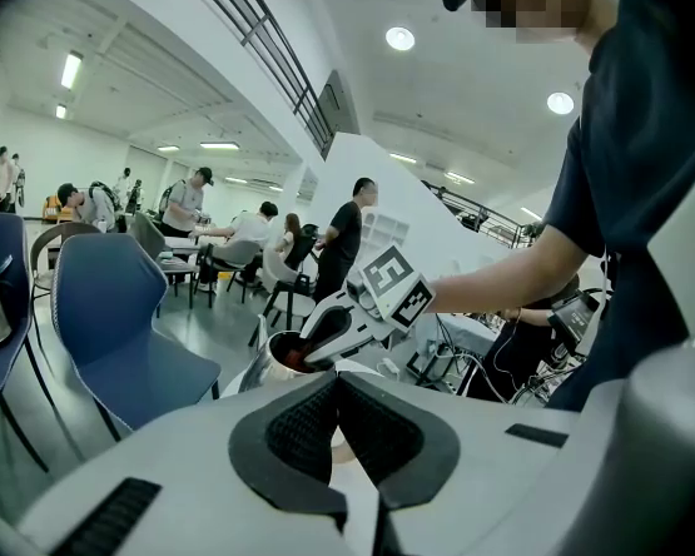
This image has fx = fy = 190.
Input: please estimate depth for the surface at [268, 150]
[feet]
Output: 12.9
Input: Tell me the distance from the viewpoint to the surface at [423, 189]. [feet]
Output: 13.6
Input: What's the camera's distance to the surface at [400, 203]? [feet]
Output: 13.7
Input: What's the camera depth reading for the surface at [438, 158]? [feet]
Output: 22.8
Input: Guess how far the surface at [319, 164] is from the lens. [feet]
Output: 14.3
